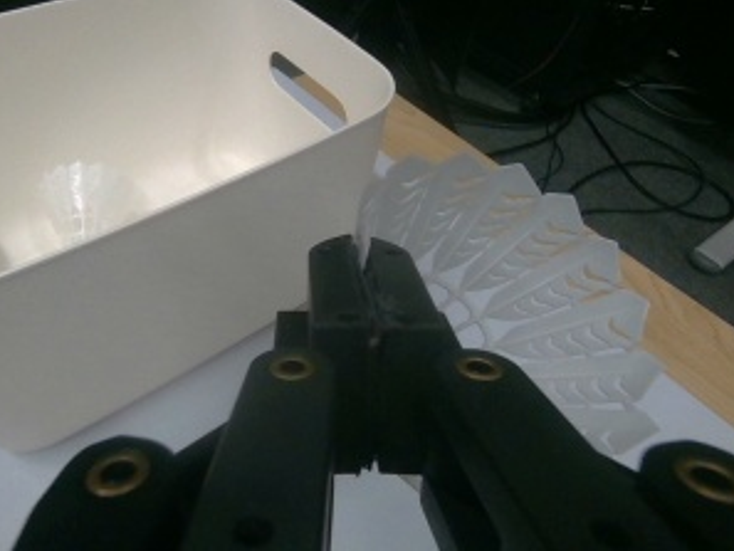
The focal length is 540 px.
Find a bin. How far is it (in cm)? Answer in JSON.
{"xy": [149, 280], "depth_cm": 22.9}
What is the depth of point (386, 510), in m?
0.276
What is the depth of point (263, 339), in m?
0.337
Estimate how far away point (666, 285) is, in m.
0.408
